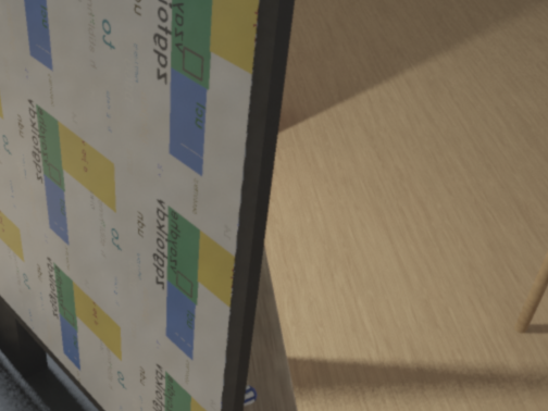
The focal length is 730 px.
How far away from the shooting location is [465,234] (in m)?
1.97

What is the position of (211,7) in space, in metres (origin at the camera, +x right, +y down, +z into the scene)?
(-0.023, -0.074, 0.273)

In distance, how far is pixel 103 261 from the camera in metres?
0.43

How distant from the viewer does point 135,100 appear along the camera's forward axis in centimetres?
33.5

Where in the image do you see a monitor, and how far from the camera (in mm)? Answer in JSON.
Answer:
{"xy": [70, 160], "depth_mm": 407}

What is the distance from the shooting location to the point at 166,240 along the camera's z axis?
36.3cm

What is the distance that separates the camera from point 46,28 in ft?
1.21

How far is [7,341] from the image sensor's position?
0.68 m

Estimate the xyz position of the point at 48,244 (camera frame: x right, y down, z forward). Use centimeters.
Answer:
(-15.1, 2.6, 47.9)

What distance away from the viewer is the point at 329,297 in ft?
5.64

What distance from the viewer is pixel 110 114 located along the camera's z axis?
356mm
